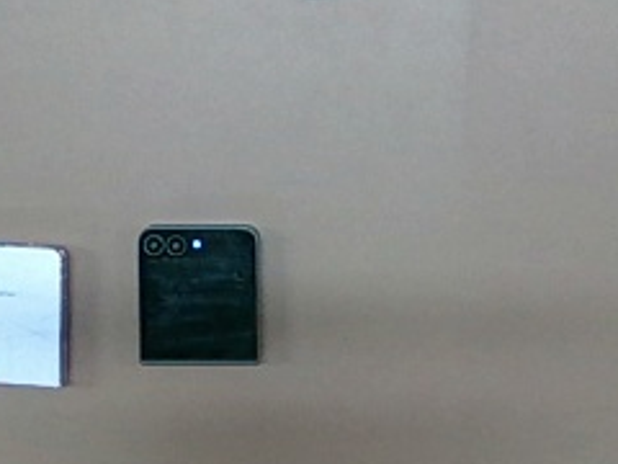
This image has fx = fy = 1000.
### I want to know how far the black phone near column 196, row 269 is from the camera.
0.602 metres.

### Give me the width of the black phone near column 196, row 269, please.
0.072 metres.

